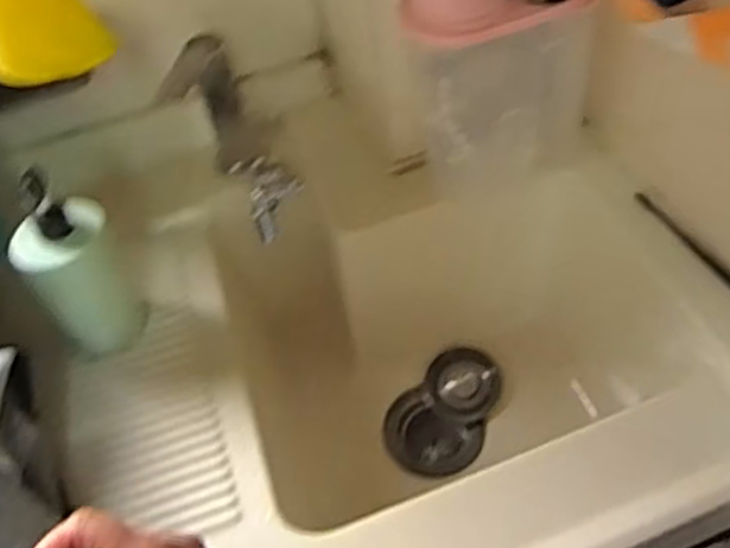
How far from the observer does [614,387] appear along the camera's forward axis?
0.801 meters

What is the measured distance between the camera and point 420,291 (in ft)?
2.902

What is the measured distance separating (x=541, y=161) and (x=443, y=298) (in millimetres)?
195

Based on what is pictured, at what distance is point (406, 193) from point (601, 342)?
0.249 meters

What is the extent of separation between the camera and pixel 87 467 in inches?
26.15

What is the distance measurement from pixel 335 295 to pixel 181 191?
20.7 cm

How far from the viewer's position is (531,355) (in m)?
0.854

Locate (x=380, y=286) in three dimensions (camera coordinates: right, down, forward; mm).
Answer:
(19, 10, 881)

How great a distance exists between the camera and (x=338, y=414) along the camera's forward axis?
86.2 centimetres

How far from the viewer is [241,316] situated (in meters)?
0.801

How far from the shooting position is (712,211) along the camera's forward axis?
0.683 m

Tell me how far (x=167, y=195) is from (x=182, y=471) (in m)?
0.337

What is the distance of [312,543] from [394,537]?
6.2 cm

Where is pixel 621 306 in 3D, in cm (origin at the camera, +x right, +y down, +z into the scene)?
(25.8, 3.0, 78.7)

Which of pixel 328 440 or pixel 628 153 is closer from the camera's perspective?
pixel 628 153

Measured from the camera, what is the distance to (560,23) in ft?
2.043

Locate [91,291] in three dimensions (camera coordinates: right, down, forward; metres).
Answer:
(-0.251, 0.013, 0.744)

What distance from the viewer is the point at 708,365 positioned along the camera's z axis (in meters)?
0.639

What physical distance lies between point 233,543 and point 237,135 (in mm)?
375
